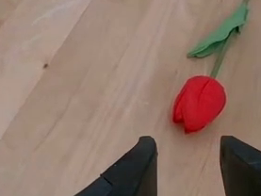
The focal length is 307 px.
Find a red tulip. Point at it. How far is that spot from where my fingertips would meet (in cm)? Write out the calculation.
Where the fingertips would meet: at (187, 154), depth ~ 11.0 cm
Red tulip: at (199, 105), depth ~ 22.5 cm
Forward = object depth - fingertip depth = 22.5 - 11.0 = 11.5 cm
Right of the fingertips ~ 2.0 cm
Down from the fingertips ~ -1.6 cm
Straight-line distance = sqrt(forward**2 + right**2 + down**2) = sqrt(11.5**2 + 2.0**2 + (-1.6)**2) = 11.8 cm
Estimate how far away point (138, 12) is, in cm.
27.9
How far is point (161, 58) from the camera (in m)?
0.27
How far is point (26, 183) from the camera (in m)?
0.20
